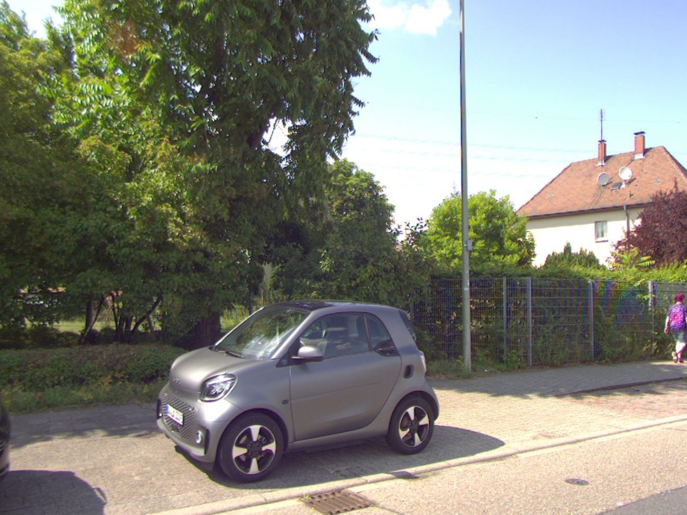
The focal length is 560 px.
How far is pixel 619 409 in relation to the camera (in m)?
8.22

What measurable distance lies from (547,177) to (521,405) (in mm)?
35923

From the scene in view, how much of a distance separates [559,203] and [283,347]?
36361 mm

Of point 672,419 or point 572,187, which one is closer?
point 672,419

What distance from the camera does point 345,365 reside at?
5.42m

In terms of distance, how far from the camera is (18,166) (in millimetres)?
9452

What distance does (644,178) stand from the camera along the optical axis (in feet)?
118

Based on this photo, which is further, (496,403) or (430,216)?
(430,216)

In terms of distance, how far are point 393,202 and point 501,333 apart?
126 feet

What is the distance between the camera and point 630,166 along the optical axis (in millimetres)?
37563

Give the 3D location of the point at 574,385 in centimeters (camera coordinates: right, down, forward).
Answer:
(404, 216, 998)

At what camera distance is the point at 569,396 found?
914 centimetres

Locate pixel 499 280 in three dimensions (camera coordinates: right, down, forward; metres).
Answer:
(3.43, 0.50, 12.61)

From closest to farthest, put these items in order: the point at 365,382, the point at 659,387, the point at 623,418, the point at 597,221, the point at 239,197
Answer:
1. the point at 365,382
2. the point at 623,418
3. the point at 659,387
4. the point at 239,197
5. the point at 597,221

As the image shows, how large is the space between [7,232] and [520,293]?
33.8ft

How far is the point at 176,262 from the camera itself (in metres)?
9.46

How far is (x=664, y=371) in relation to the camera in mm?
11682

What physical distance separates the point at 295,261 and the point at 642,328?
9826mm

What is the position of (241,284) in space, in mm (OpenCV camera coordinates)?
(-1895, 482, 10341)

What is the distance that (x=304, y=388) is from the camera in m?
5.12

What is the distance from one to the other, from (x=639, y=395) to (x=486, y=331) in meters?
4.02

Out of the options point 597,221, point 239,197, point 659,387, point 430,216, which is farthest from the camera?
point 597,221

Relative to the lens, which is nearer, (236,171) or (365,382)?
(365,382)
